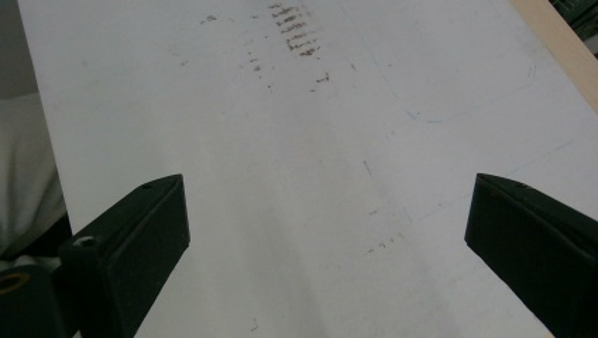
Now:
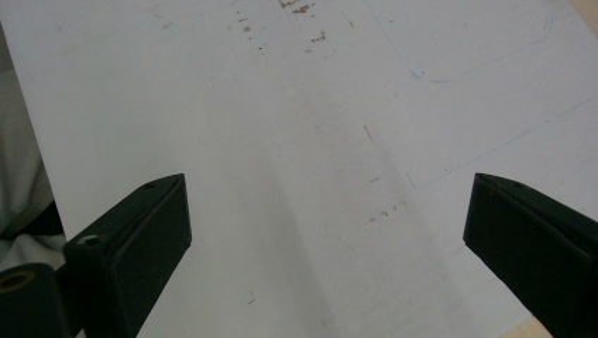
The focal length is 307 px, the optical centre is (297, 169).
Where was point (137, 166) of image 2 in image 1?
hidden
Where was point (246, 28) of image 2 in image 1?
[256, 68]
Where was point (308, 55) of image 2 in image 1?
[313, 94]
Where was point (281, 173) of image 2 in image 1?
[285, 204]
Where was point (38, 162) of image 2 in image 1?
[47, 184]
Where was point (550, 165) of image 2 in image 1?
hidden
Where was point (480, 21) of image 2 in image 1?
[470, 68]
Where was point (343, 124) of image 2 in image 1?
[344, 159]
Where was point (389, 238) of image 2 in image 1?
[387, 269]
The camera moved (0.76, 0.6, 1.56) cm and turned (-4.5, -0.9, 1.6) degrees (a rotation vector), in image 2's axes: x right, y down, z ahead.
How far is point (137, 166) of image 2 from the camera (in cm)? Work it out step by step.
In image 1: hidden, so can't triangulate
Depth by eye ≈ 23.2 cm
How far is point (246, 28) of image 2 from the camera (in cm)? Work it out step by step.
In image 1: (256, 68)
Lens distortion: small
With the camera's turn undone = (256, 68) rotated by (4.5, 0.9, -1.6) degrees = (257, 42)
Shift in y = 42 − 28 = 14 px
Pixels from centre = 42 − 169 = -127 px
Depth = (focal length × move down − pixels from centre × move ahead) / shift = (307 × 0.6 − (-127) × 1.56) / 14 = (184.2 − (-198.12)) / 14 = 382.32 / 14 = 27.3 cm
